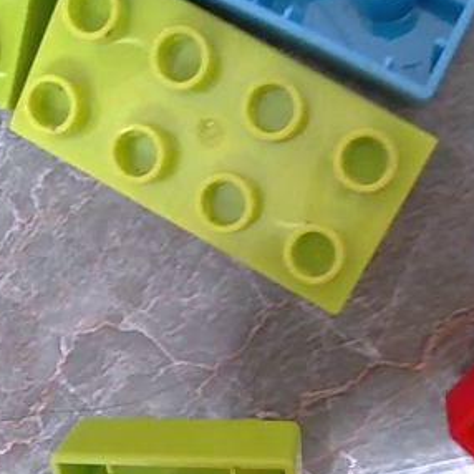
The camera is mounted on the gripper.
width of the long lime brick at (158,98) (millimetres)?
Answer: Looks like 31mm.
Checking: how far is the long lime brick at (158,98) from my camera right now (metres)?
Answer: Maybe 0.103m.
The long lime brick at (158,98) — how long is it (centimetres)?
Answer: It's about 6.3cm long.
